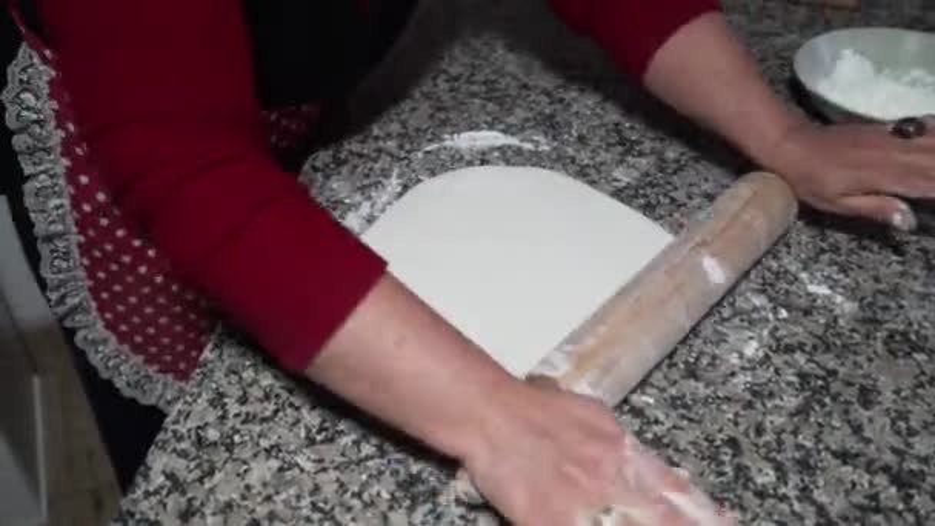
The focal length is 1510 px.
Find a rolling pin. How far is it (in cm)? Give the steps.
Pixel: (666, 296)
Edge pixels: (457, 496), (786, 185)
Apparent size = sqrt((786 - 457)^2 + (496 - 185)^2) = 453 px
True size: about 35.4 cm
Depth = focal length * true size / apparent size = 1510 * 35.4 / 453 = 118.0 cm
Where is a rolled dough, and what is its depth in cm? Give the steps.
Pixel: (514, 256)
Edge pixels: (363, 237), (646, 262)
Apparent size = sqrt((646 - 363)^2 + (262 - 237)^2) = 284 px
True size: about 24.8 cm
Depth = focal length * true size / apparent size = 1510 * 24.8 / 284 = 131.9 cm
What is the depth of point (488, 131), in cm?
146.1
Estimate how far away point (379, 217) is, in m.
1.343
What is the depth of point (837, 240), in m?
1.327
